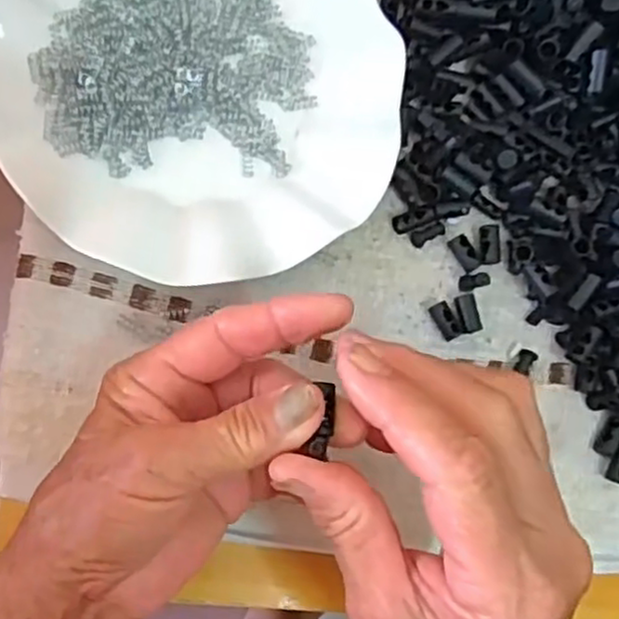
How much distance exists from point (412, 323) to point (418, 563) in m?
0.135

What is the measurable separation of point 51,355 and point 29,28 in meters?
0.144

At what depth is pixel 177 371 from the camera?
253mm

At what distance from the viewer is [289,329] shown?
0.250 m

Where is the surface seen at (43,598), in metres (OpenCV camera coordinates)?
(-0.093, 0.101, 0.226)

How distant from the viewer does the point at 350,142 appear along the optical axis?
1.104 ft

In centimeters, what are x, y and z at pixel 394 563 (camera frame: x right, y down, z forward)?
(2.6, 8.2, 22.7)

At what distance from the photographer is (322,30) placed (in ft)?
1.135

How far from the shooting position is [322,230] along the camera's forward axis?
0.317 metres

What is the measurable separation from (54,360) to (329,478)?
139 mm

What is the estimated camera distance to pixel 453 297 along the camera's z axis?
348mm

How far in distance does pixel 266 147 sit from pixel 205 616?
67.4 cm

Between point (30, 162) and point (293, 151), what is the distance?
0.120 metres

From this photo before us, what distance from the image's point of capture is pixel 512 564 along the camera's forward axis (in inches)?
7.96

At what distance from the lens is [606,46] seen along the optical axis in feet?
1.169

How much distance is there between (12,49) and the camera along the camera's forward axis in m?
0.297

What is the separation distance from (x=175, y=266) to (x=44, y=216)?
0.059m

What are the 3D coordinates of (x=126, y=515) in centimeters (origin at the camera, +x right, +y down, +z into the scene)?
(-6.0, 6.7, 21.8)
